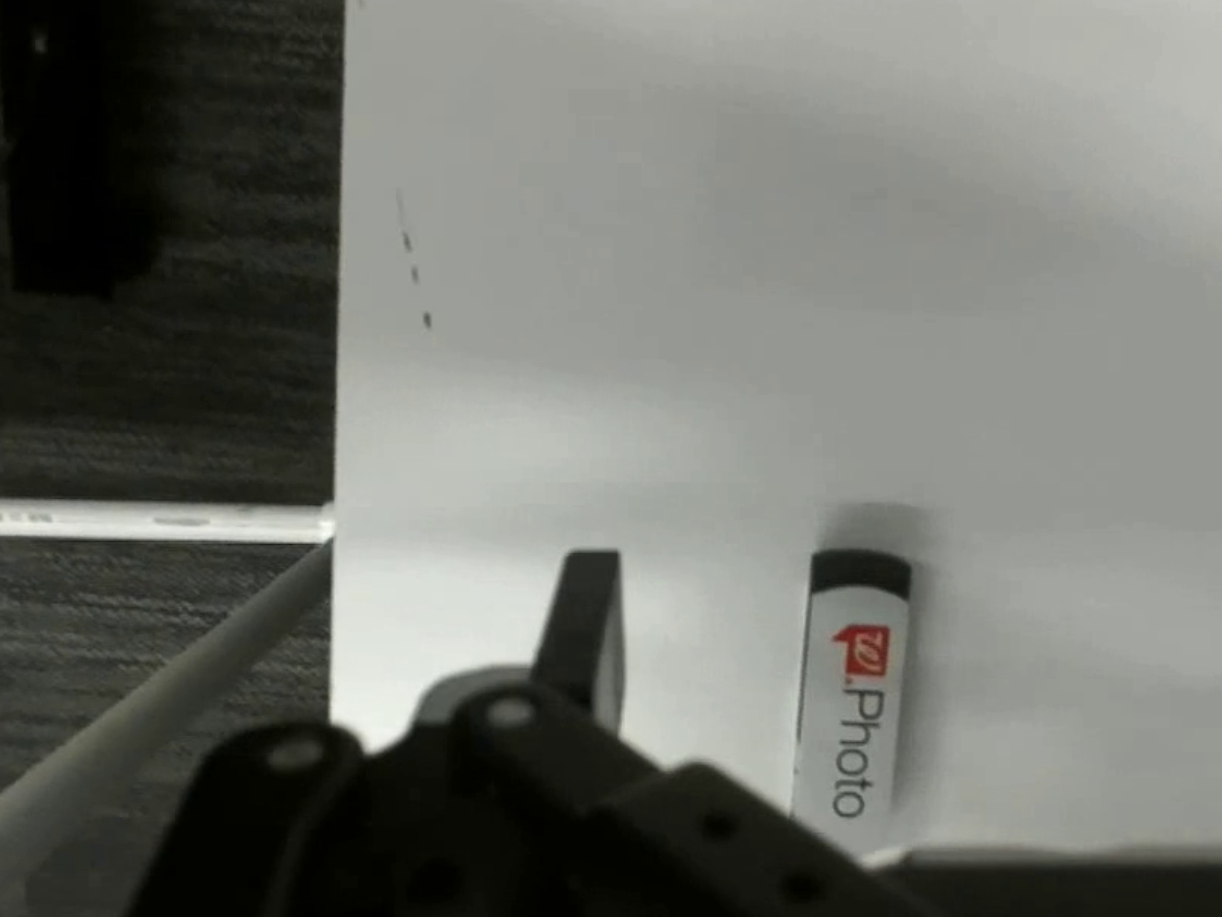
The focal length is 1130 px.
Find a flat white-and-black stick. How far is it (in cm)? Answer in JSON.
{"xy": [852, 699], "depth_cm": 20.9}
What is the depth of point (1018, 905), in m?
0.087
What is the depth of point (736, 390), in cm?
20.5
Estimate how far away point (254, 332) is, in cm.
111.3
